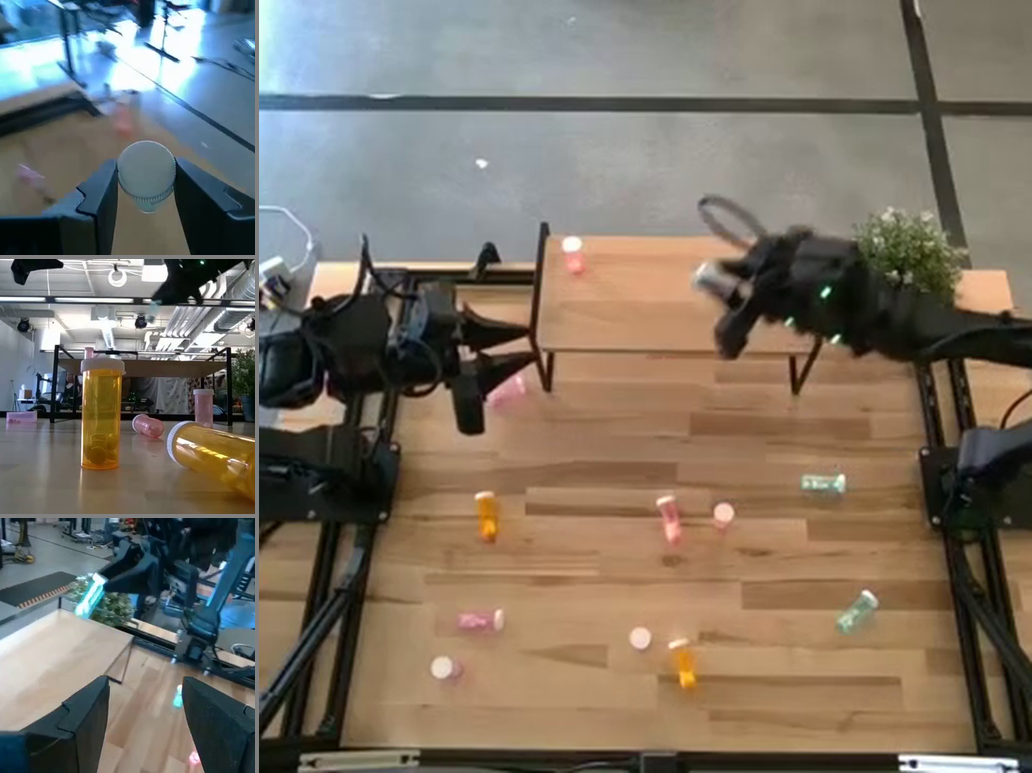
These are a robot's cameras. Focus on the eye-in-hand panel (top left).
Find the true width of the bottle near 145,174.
~2.6 centimeters
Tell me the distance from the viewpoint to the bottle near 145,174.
~9.6 centimeters
